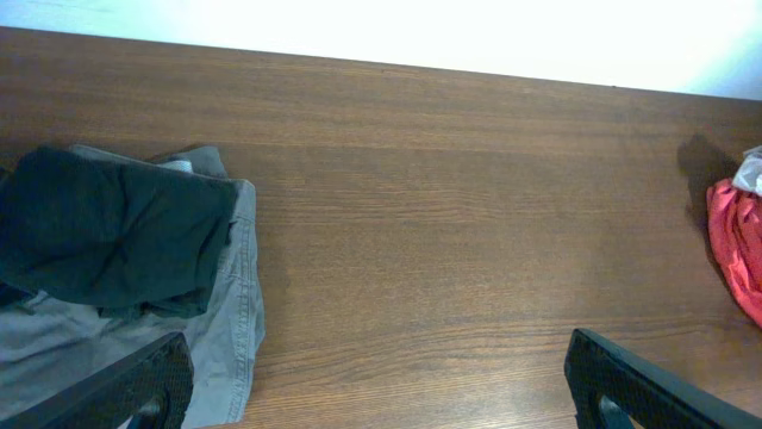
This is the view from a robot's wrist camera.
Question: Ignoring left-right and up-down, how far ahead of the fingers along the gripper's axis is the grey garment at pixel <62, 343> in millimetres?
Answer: 155

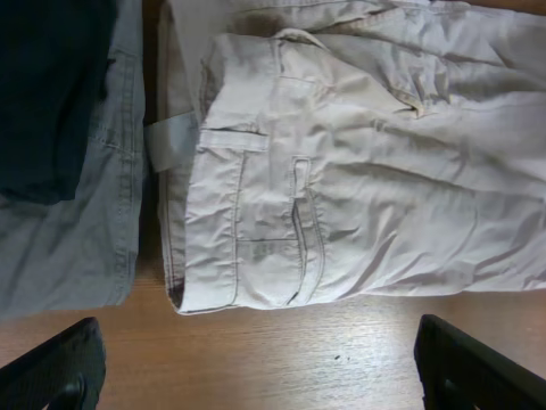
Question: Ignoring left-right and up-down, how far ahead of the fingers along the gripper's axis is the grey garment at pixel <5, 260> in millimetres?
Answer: 111

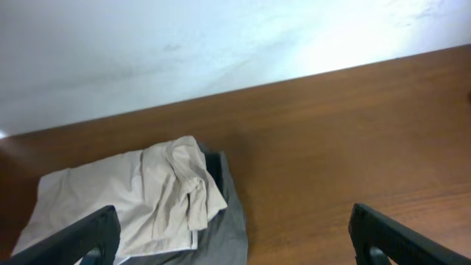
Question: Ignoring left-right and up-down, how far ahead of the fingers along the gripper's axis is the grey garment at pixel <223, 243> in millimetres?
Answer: 212

